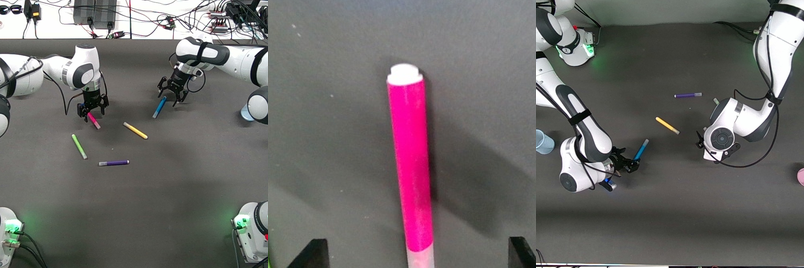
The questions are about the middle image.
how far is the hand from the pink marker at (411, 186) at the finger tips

About 4.5 cm.

